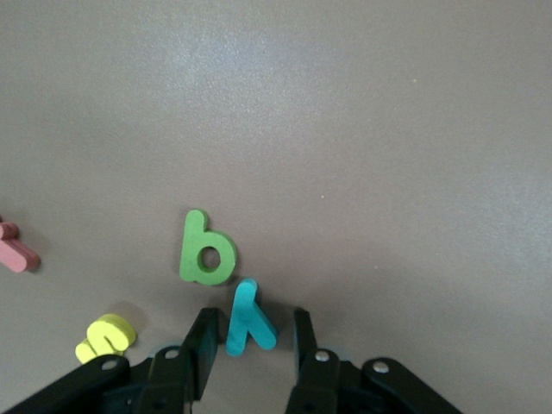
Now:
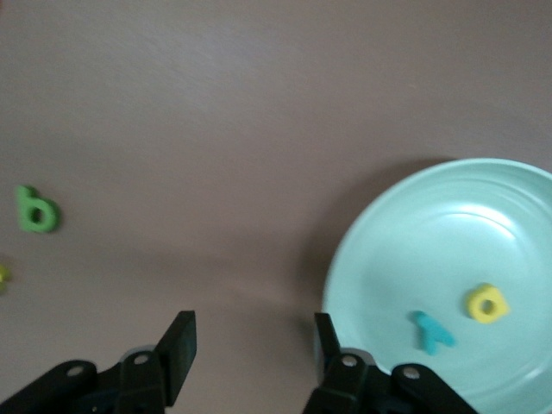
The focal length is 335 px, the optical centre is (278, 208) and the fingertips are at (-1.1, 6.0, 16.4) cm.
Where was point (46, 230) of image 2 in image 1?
[216, 281]
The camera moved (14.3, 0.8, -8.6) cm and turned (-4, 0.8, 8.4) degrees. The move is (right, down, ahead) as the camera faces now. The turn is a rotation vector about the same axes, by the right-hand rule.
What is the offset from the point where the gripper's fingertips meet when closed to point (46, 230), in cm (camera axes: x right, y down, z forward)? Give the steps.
Match in image 1: (216, 281)
Lens distortion: small
Corrected for the turn = (216, 281) rotated by (4, -0.8, -8.4) degrees = (222, 266)
Shift in x = 222 - 46 = 176 px
Pixels from centre = 222 - 278 = -56 px
Depth = (focal length × move right - pixels from centre × move ahead) / shift = (335 × 14.3 - (-56) × (-8.6)) / 176 = (4790.5 - 481.6) / 176 = 4308.9 / 176 = 24.5 cm
Right of the camera ≈ -17.2 cm
Down from the camera ≈ 1.6 cm
Offset = (right, down, depth) - fingertips = (-17.2, 1.6, 24.5) - (-1.1, 6.0, 16.4) = (-16.1, -4.4, 8.1) cm
Between the fingers? no
